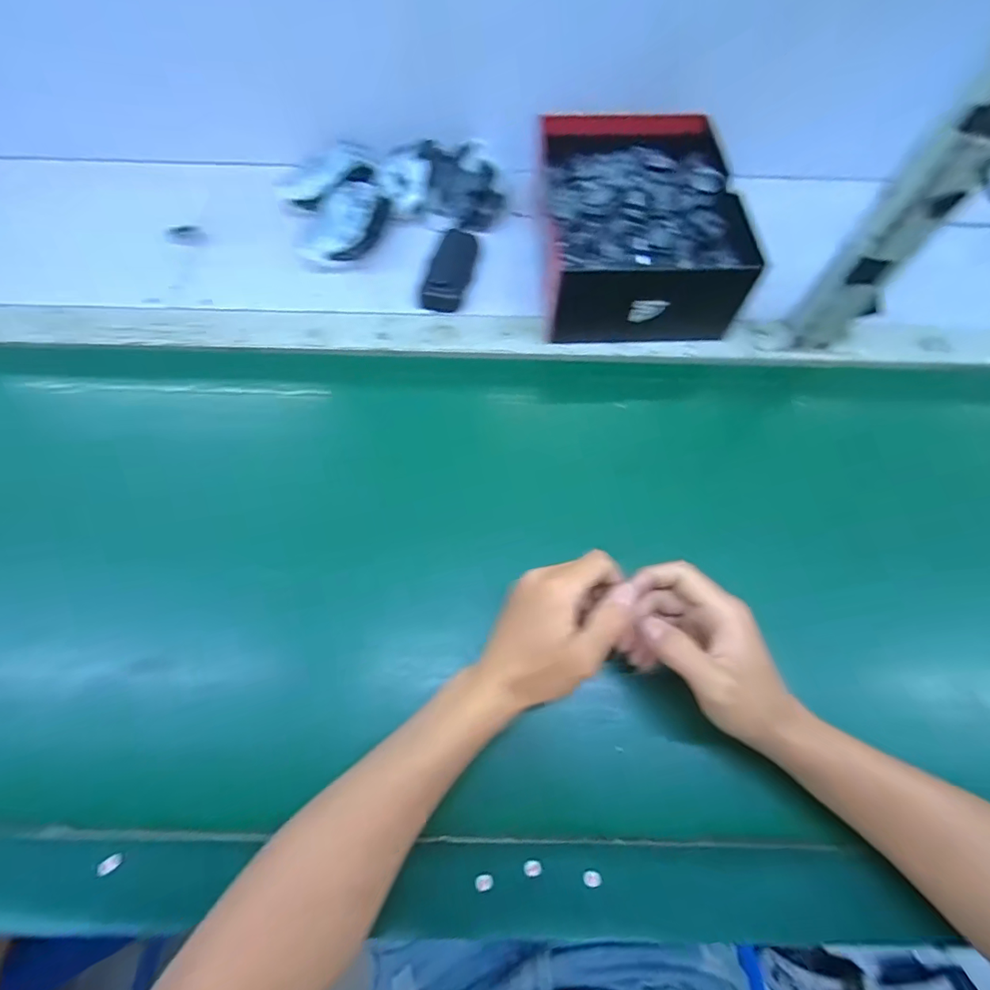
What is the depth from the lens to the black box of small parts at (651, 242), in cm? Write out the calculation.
Edge pixels: (645, 113), (645, 342)
Physical span across the view ≈ 23.9 cm
Span in the image = 342 − 113 = 229 px
Focal length ≈ 480 px
Depth = focal length × physical span / span in the image = 480 × 23.9 / 229 = 50.1 cm
